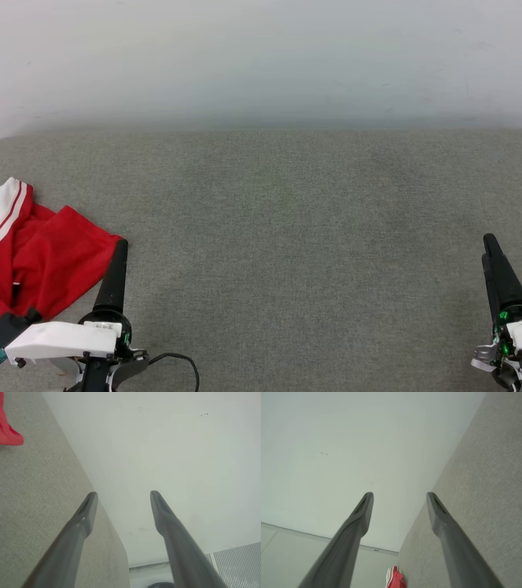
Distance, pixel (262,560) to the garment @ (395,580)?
~37.5 in
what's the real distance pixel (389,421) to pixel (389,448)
~4.4 in
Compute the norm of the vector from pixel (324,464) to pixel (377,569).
~33.3 in
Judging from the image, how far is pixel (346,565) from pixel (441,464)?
~24.5 in
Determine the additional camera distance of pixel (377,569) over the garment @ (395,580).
~19.8 in
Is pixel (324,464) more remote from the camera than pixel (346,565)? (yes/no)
Yes
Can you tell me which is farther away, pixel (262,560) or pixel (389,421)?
Pixel (262,560)
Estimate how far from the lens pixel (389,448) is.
~23.7 in
